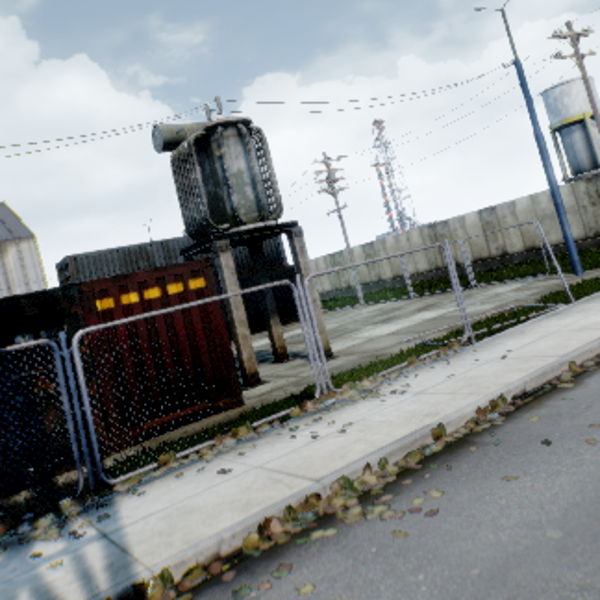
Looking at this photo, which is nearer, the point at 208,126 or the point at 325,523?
the point at 325,523

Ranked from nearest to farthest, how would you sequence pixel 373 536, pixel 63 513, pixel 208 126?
1. pixel 373 536
2. pixel 63 513
3. pixel 208 126

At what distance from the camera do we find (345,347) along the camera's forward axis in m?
17.1

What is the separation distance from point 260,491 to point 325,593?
2125mm

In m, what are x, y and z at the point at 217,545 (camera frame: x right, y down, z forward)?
(-0.74, 2.20, 5.89)

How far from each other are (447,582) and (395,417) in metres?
3.89

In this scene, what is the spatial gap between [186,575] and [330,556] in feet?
4.31

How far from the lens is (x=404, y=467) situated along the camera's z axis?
22.9 ft

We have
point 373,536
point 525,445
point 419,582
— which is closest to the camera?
point 419,582

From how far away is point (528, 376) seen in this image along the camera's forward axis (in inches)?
339

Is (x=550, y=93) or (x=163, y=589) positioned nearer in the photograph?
(x=163, y=589)

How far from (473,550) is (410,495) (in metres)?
1.38

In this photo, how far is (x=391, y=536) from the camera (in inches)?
214

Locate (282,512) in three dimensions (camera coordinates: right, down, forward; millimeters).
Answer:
(-155, 2046, 6279)

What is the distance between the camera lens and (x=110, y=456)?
1067 cm

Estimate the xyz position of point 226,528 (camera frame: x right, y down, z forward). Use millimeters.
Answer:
(-676, 2115, 6061)

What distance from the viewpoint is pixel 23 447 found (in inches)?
396

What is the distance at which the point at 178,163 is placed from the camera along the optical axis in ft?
50.4

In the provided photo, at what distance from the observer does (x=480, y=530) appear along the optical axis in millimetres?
5097

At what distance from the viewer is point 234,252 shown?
33969mm

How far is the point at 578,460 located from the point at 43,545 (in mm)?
5692

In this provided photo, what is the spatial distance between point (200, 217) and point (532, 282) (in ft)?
43.0

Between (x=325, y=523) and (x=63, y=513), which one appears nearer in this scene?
(x=325, y=523)
